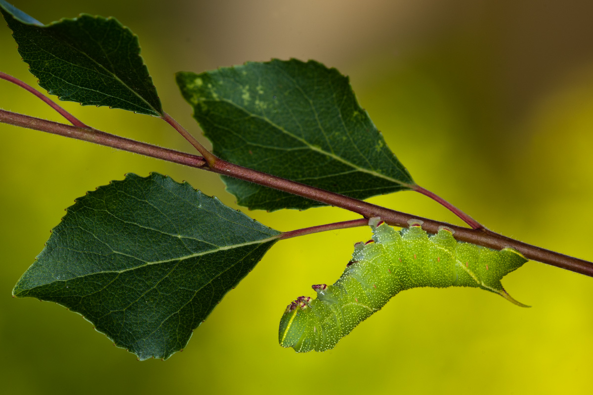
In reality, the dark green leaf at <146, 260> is 0.039 meters wide.
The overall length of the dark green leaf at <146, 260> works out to 0.056 meters.
